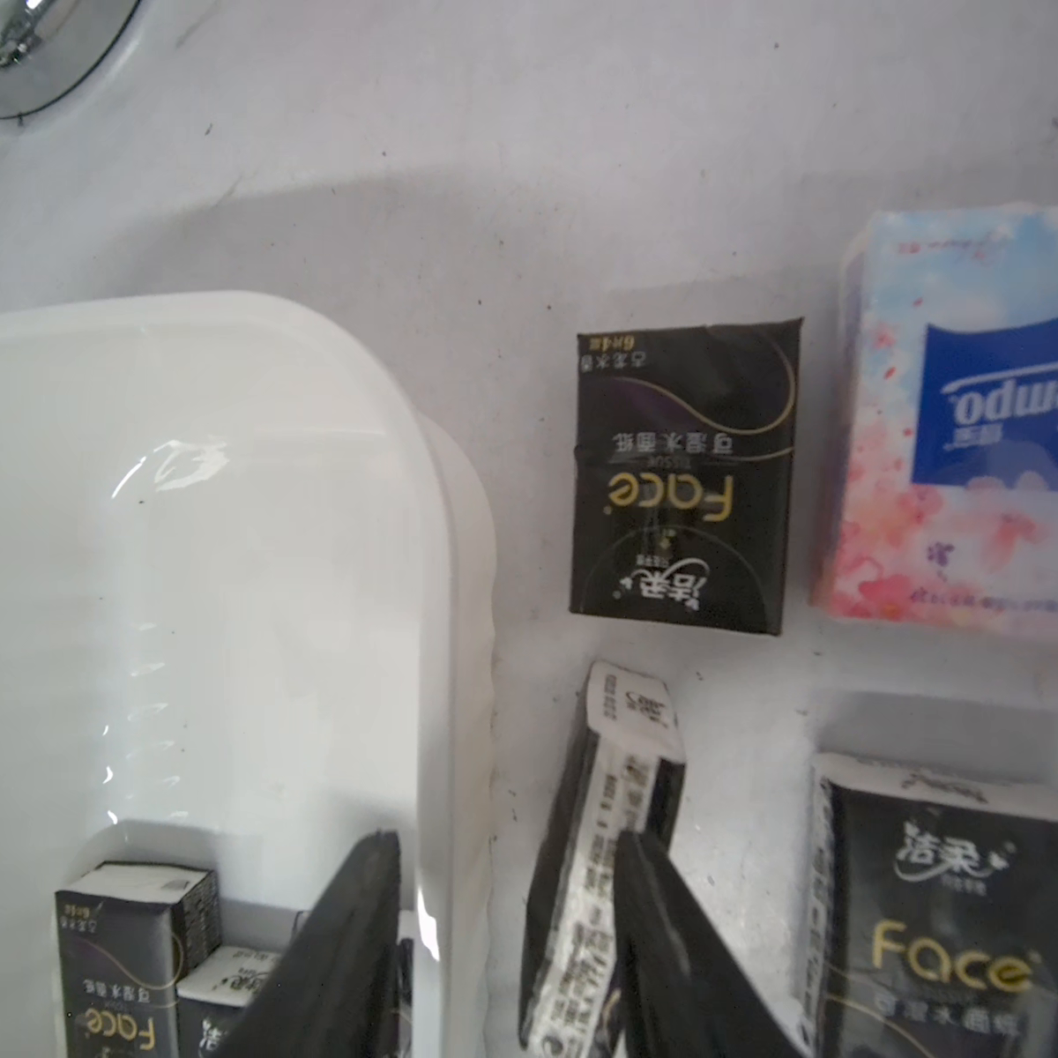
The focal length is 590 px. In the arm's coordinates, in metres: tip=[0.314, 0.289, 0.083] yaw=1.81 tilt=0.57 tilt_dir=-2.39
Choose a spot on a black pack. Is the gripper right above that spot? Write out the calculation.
Black pack: at (606, 804)
Spot straight below the gripper: (555, 795)
Offset right in the image ≈ 0.011 m
Offset up in the image ≈ 0.000 m
Image right, in the arm's axes = (cos(yaw), sin(yaw)) = (cos(1.81), sin(1.81)) = (-0.237, 0.972)
Image up, in the arm's axes = (-sin(yaw), cos(yaw)) = (-0.972, -0.237)
Move = offset right · image right + offset up · image up = 0.011 · (-0.237, 0.972) + 0.000 · (-0.972, -0.237) = (-0.003, 0.011) m
Goal = tip + move = (0.314, 0.289) + (-0.003, 0.011) = (0.311, 0.300) m
Distance to move = √((-0.003)² + 0.011²) = 0.011 m
Lined up (within 0.02 m)? 0.011 < 0.02, so yes
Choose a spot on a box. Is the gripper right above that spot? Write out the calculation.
Box: at (94, 548)
Spot straight below the gripper: (555, 795)
Offset right in the image ≈ -0.168 m
Offset up in the image ≈ 0.045 m
Image right, in the arm's axes = (cos(yaw), sin(yaw)) = (cos(1.81), sin(1.81)) = (-0.237, 0.972)
Image up, in the arm's axes = (-sin(yaw), cos(yaw)) = (-0.972, -0.237)
Move = offset right · image right + offset up · image up = -0.168 · (-0.237, 0.972) + 0.045 · (-0.972, -0.237) = (-0.004, -0.174) m
Goal = tip + move = (0.314, 0.289) + (-0.004, -0.174) = (0.310, 0.115) m
Distance to move = √((-0.004)² + (-0.174)²) = 0.174 m
Lined up (within 0.02 m)? 0.174 ≥ 0.02, so no
